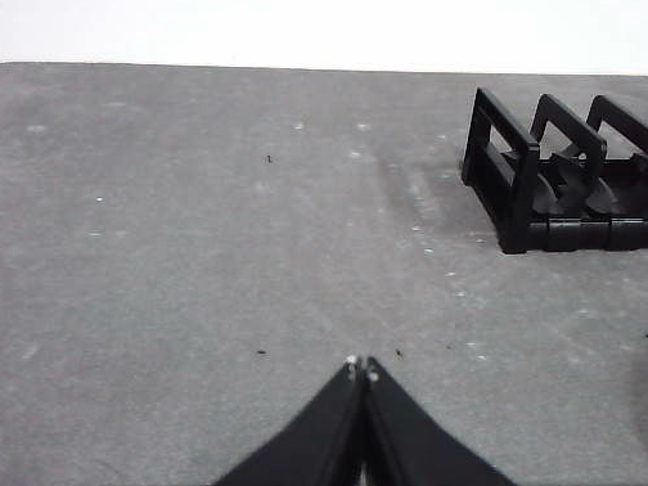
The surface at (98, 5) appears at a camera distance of 26.8in.
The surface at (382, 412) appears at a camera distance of 4.0in.
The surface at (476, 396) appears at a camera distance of 11.0in.
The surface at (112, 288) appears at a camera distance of 13.4in.
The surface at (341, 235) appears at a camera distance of 15.7in.
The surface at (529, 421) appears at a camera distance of 10.5in.
